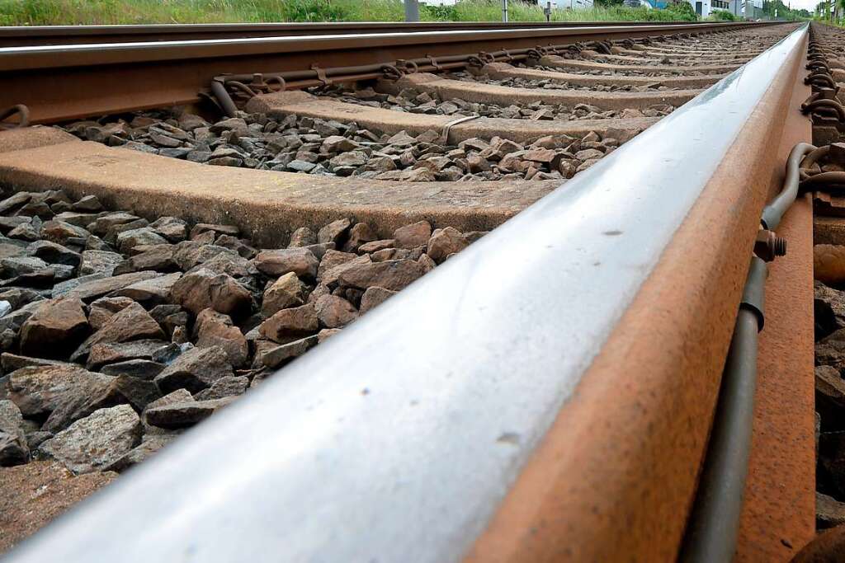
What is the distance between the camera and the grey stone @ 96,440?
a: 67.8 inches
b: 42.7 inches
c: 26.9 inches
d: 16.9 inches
c
